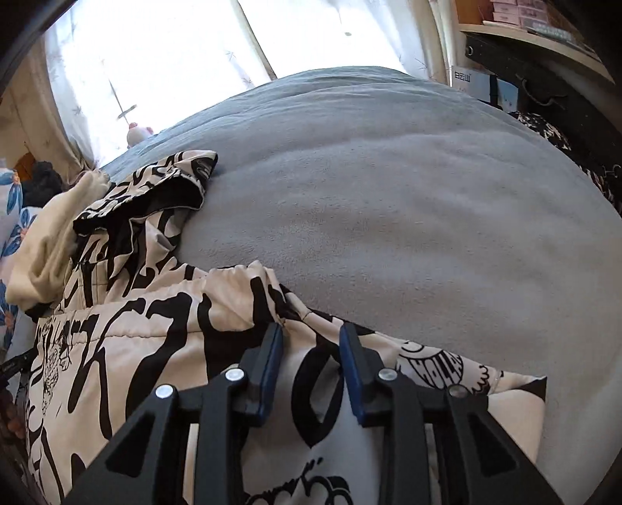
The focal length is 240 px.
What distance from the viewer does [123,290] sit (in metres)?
0.194

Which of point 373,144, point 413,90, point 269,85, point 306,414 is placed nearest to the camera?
point 306,414

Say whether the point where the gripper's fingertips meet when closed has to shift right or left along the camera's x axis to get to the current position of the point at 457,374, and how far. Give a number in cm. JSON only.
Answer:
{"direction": "right", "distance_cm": 7.3}

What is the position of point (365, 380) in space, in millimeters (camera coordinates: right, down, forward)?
(19, 40, 77)

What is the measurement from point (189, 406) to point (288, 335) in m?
0.067

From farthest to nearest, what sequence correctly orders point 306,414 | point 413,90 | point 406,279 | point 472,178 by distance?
1. point 413,90
2. point 472,178
3. point 406,279
4. point 306,414

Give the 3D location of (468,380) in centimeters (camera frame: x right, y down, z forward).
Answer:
(8.0, 5.7, 9.1)

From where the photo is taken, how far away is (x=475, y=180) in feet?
0.674

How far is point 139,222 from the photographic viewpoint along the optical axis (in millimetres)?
233

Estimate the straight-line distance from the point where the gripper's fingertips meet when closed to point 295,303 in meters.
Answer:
0.020

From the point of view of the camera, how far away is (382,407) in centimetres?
6.6

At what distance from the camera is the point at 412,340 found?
0.430 ft

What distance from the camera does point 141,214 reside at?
0.247 meters

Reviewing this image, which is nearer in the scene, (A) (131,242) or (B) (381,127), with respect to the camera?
(A) (131,242)

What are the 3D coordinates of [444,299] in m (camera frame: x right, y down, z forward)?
(0.090, 0.022, 0.142)

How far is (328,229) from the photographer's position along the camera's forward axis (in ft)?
0.663

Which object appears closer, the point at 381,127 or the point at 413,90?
the point at 381,127

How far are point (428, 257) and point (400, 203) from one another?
6.6 cm

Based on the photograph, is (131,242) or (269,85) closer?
(131,242)

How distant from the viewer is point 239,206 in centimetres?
25.0

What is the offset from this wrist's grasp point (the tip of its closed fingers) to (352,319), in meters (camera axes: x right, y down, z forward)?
(0.026, -0.003, 0.019)

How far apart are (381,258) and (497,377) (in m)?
0.117

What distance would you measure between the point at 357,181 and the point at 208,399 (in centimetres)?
23.0

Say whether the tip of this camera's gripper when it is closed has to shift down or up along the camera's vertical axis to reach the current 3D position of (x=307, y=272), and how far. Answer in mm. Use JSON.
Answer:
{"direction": "up", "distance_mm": 32}

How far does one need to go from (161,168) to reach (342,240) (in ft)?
1.074

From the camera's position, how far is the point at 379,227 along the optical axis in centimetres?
19.2

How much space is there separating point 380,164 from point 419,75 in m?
0.871
